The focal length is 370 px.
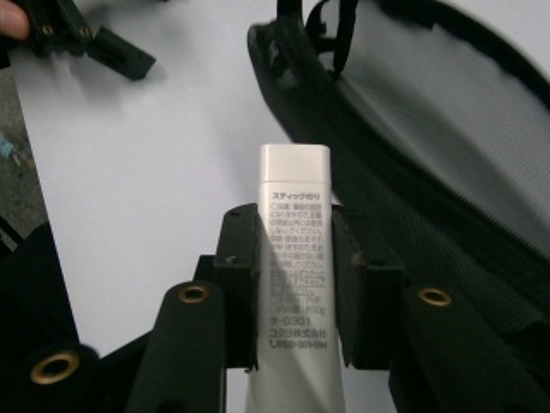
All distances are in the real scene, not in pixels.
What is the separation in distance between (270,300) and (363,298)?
0.083 ft

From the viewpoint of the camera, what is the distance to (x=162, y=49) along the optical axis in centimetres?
28.5

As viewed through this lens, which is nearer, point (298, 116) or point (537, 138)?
point (298, 116)

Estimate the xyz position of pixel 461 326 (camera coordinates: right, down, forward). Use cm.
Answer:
(3.1, 2.0, 6.3)

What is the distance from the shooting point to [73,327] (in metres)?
0.266

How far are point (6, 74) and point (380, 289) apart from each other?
163.0cm

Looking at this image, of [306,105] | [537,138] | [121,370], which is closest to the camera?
[121,370]

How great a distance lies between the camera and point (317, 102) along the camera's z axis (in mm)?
155

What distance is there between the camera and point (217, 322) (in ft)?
0.206

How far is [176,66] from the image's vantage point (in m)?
0.274

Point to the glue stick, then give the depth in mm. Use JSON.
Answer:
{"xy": [296, 250], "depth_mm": 95}

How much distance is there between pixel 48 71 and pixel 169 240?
187mm

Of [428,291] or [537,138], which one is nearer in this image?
[428,291]

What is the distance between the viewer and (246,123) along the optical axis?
0.243m

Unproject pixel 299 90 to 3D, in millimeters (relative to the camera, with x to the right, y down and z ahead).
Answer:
(11, -50, 163)

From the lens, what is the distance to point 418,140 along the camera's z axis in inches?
8.96

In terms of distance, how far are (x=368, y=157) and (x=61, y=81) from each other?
0.829 ft

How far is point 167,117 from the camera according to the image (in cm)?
25.0

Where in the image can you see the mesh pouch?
(449, 129)
